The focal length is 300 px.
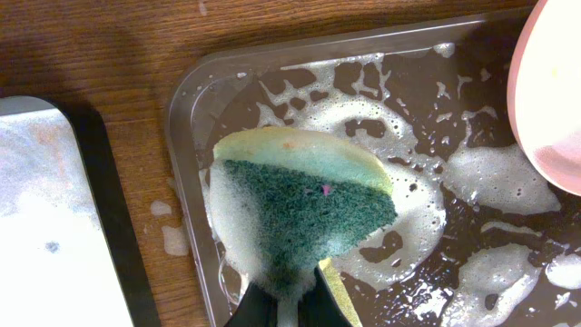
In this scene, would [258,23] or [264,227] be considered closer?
[264,227]

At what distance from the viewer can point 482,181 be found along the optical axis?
22.4 cm

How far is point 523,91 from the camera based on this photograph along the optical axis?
0.18m

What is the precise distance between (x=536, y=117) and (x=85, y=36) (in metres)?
0.31

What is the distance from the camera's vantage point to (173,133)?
0.20 metres

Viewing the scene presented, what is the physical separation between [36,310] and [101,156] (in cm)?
15.5

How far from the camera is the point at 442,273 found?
242 millimetres

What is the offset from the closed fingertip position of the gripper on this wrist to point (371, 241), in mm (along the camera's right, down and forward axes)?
(65, 28, 139)

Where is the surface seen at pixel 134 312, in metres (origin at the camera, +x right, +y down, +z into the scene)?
(-0.111, 0.105, 0.207)

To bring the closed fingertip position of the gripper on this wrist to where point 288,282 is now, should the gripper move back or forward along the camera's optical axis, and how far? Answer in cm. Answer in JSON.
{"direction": "back", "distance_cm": 2.5}

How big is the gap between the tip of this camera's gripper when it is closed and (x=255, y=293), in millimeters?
30

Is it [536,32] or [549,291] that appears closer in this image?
[536,32]

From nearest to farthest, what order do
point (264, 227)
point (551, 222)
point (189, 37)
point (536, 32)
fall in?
point (264, 227) < point (536, 32) < point (189, 37) < point (551, 222)

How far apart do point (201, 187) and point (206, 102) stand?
0.209 feet

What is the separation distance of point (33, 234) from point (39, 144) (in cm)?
7.3

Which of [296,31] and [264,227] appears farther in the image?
[296,31]

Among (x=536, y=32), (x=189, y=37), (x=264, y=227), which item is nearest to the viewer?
(x=264, y=227)

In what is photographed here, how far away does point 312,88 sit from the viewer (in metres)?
0.21

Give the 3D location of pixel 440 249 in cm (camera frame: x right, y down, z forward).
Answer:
(12.1, 6.9, 23.7)

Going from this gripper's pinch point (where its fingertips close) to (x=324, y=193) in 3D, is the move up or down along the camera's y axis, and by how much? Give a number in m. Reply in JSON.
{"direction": "up", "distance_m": 0.027}

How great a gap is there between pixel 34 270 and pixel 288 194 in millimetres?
271

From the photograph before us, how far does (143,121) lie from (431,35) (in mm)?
210

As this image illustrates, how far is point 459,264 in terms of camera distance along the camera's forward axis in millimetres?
240

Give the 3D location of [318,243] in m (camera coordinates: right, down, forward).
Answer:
(0.006, 0.019, 0.071)

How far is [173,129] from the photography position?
204mm

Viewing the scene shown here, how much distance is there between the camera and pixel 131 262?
21.6cm

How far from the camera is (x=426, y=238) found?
0.23 metres
